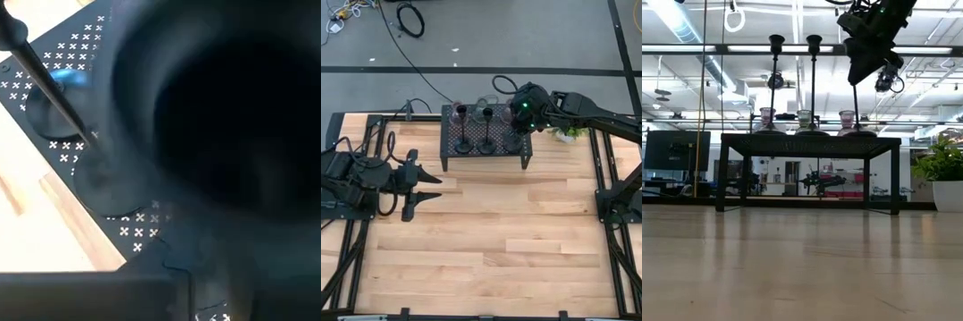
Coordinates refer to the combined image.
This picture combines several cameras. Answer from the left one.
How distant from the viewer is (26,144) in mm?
402

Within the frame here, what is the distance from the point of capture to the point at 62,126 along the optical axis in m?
0.251

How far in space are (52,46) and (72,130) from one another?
0.094 meters

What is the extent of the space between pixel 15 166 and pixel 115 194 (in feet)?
0.743

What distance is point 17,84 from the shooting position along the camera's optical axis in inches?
10.72

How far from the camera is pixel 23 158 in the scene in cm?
39.7

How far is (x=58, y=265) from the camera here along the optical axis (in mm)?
352

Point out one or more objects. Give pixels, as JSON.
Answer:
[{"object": "dark round top cup", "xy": [255, 116]}]

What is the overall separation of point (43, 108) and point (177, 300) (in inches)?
9.85

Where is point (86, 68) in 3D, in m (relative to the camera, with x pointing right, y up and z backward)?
(-0.067, 0.084, -0.270)

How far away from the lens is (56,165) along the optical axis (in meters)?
0.245

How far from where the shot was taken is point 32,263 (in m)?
0.355

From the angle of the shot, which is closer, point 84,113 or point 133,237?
point 133,237

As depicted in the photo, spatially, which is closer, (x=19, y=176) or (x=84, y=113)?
(x=84, y=113)

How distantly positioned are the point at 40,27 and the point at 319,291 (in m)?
0.521

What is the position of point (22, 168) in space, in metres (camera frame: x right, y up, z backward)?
(-0.182, -0.011, -0.393)

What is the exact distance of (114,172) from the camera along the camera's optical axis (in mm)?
237

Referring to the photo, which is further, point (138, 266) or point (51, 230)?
point (51, 230)
